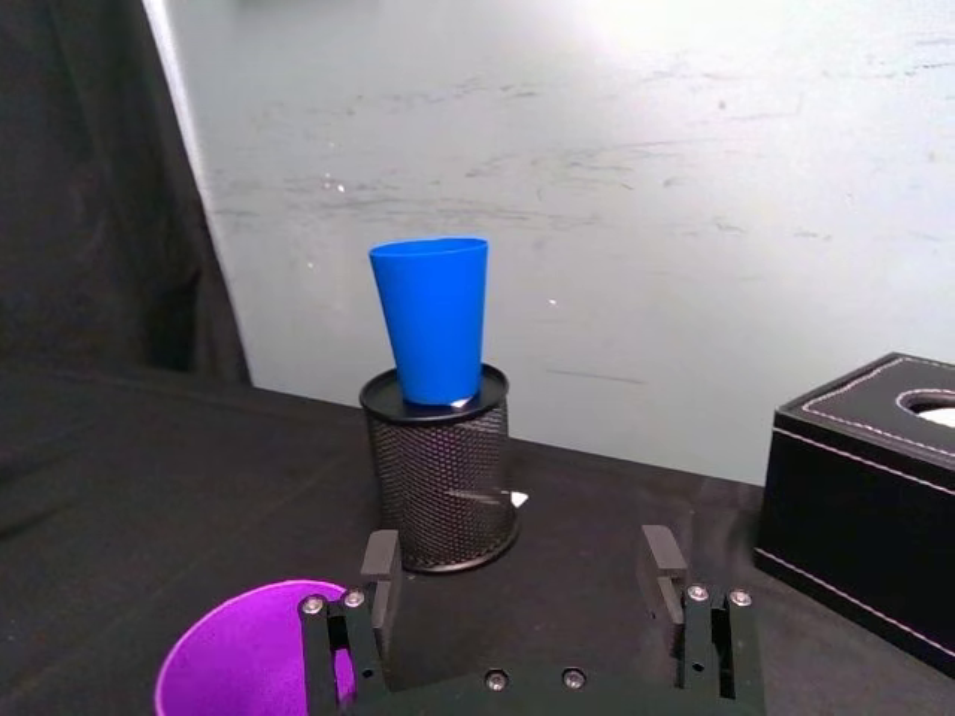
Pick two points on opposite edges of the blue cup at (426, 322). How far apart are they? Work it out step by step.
Physical span ≈ 5.2 cm
Edges: (385, 322), (484, 322)
Span in the image = 484 - 385 = 99 px
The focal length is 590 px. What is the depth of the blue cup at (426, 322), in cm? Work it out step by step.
Depth = focal length * physical span / span in the image = 590 * 5.2 / 99 = 31.0 cm
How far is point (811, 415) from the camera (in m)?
0.28
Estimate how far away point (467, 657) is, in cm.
27.5
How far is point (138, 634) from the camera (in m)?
0.30
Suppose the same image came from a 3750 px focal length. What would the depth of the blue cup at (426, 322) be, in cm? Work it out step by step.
Depth = focal length * physical span / span in the image = 3750 * 5.2 / 99 = 197.0 cm
